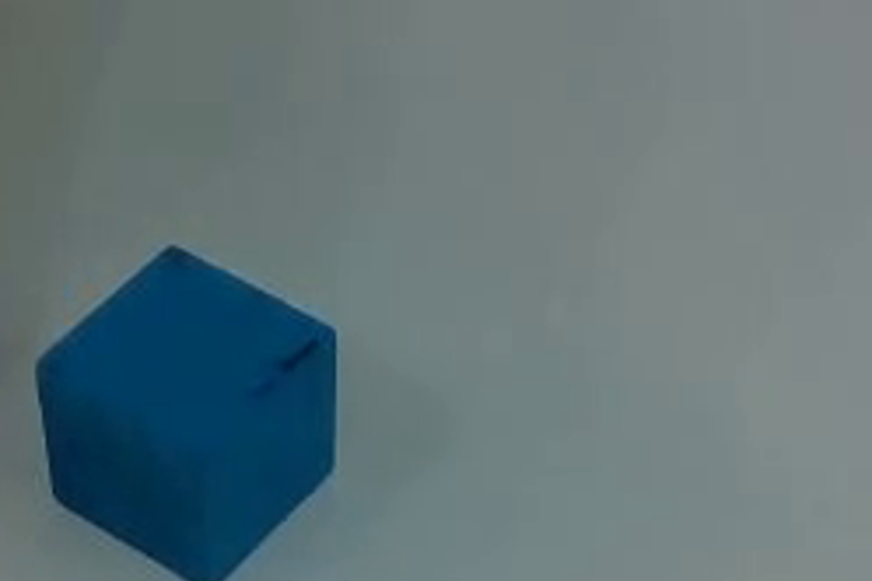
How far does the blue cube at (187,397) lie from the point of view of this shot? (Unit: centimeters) That's 46.8 cm.
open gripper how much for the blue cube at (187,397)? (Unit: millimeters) My estimate is 71 mm.
